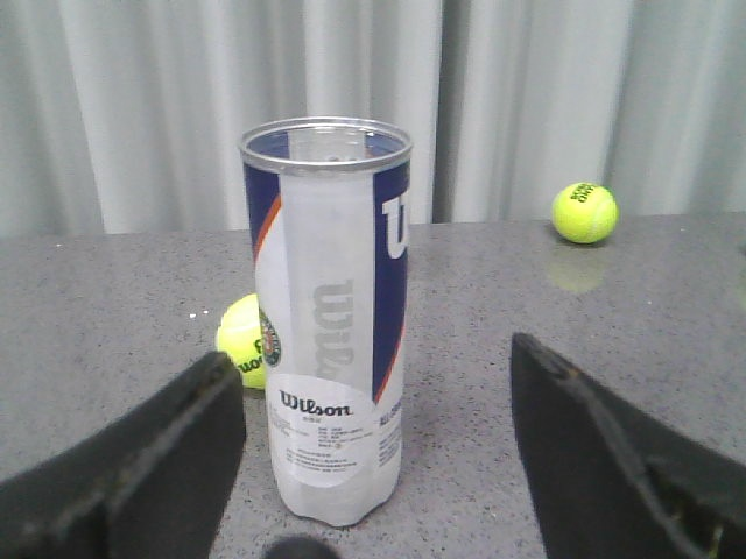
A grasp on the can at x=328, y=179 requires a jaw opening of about 6.7 cm.
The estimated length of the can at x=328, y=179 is 21.4 cm.
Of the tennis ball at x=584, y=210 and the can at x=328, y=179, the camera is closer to the can.
